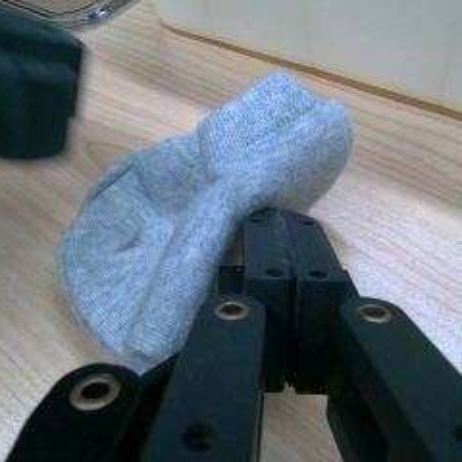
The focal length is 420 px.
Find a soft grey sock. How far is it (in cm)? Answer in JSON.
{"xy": [260, 158], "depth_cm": 9.1}
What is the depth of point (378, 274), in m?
0.127
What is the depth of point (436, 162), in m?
0.148
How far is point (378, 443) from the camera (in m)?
0.060
